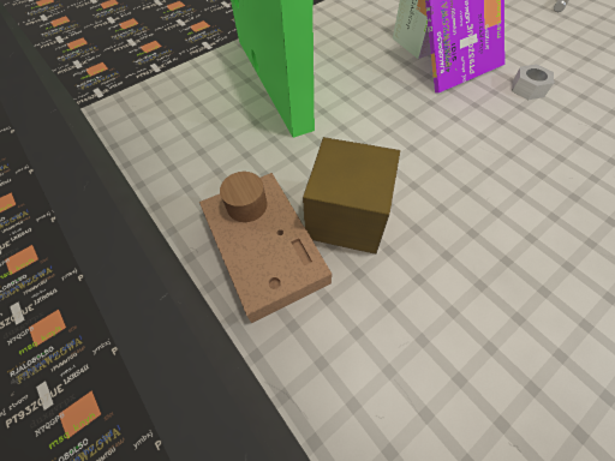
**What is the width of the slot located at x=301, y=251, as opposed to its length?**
0.7 cm

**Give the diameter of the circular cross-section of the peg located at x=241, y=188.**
3.2 cm

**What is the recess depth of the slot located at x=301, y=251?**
0.4 cm

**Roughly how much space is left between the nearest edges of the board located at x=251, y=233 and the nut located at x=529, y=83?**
27.5 cm

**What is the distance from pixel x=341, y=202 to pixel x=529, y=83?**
26.7 cm

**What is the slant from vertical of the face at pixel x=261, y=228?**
90 degrees

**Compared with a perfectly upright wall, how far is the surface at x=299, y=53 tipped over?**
0 degrees

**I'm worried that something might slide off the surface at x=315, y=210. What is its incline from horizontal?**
90 degrees

